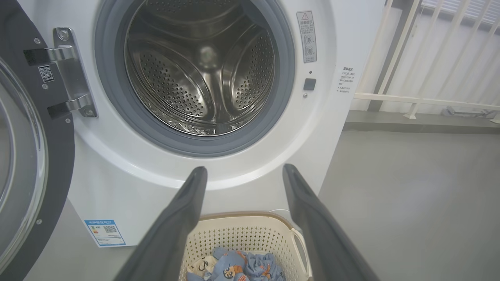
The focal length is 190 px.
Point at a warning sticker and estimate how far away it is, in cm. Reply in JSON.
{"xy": [306, 36], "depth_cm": 32.2}
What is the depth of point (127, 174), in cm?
38.5
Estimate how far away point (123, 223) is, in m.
0.457
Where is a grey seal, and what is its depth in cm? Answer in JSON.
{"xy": [219, 146], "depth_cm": 40.9}
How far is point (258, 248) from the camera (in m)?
0.546
